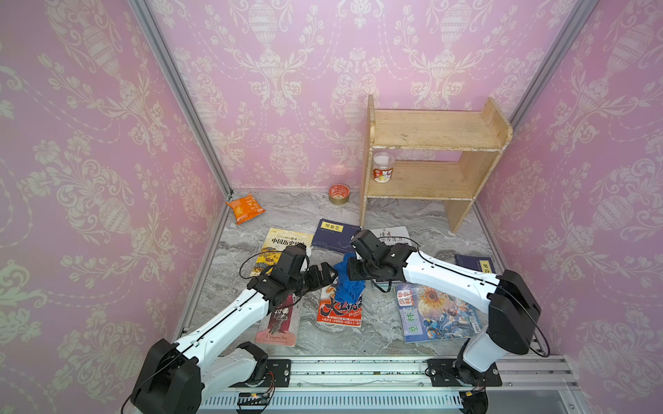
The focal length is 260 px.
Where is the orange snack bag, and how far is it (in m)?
(245, 209), 1.112 m
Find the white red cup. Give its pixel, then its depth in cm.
(383, 163), 94.5 cm
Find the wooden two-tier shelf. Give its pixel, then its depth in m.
(480, 136), 0.788 m
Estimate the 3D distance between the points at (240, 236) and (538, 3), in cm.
123.6
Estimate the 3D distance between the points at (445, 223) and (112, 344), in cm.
116.3
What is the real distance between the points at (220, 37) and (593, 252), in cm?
124.2
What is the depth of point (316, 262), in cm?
99.1
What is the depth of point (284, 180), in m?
1.230
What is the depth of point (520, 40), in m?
0.786
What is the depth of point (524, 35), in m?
0.775
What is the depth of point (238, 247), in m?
1.032
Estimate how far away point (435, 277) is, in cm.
52.9
